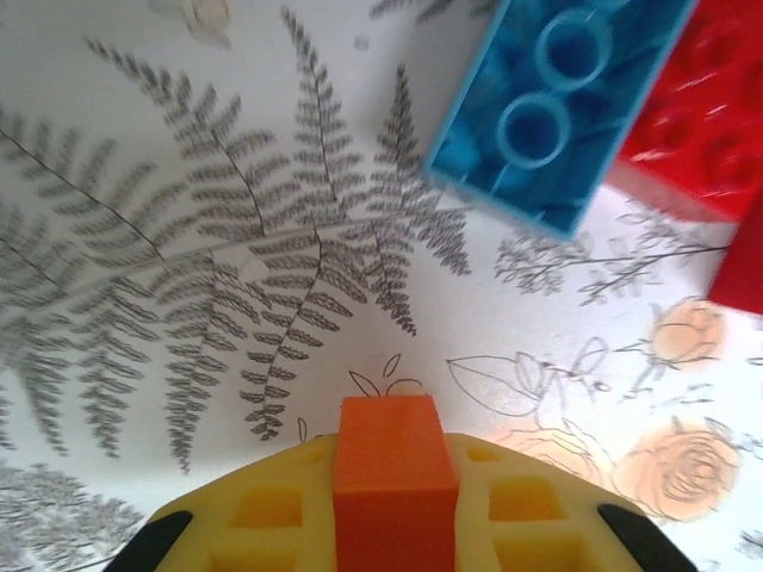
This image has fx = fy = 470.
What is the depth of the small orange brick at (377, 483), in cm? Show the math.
Actual size ≈ 1.8 cm
Opposite edges: (333, 483), (458, 483)
Size in pixels = 458 - 333 = 125 px
Distance from the camera = focal length · actual size / size in pixels = 470 · 1.8 / 125 = 6.8 cm
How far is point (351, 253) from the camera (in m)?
0.110
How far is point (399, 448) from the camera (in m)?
0.077
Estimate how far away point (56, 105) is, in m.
0.103
